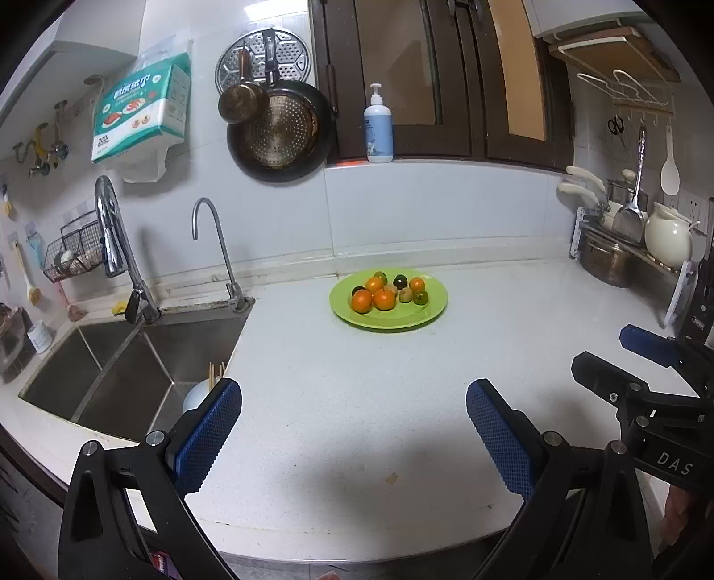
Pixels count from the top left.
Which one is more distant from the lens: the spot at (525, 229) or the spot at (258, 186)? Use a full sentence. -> Of the two, the spot at (525, 229) and the spot at (258, 186), the farther is the spot at (525, 229).
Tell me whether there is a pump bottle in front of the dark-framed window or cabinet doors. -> Yes, there is.
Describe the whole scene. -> This is a kitchen with a white countertop, a metal sink with two faucets on the left, and a green plate of small round fruits near the back. Pans and a pack of tissues hang on the white wall, and pots and utensils are kept at a rack on the right. Black gripper jaws with blue textured pads reach in from the bottom and right edges.
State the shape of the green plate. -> Round
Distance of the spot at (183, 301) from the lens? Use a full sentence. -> Looking through the camera, the spot at (183, 301) is about 61.4cm away.
